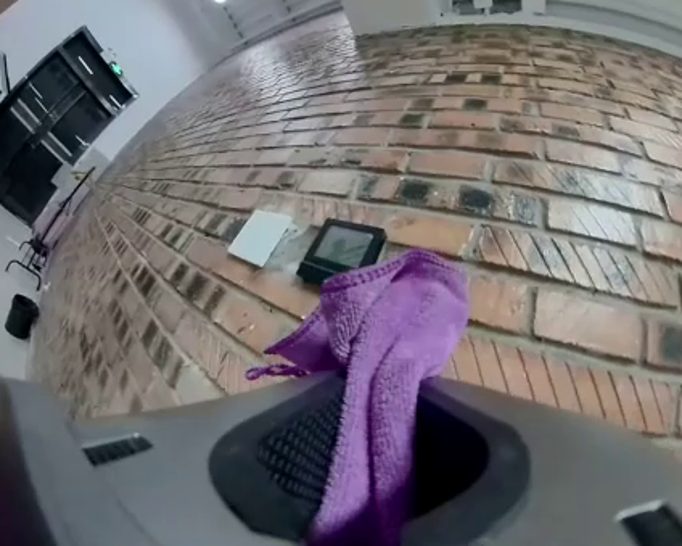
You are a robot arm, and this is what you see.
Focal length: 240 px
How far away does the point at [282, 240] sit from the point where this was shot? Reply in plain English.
Close to 14.1 inches.
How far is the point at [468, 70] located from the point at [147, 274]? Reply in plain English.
My estimate is 35.2 inches.
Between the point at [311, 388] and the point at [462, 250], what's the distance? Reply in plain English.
Approximately 8.7 inches.
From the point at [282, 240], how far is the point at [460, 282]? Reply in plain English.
I'd say 11.6 inches.
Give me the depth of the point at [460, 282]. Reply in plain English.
I'd say 4.3 inches.
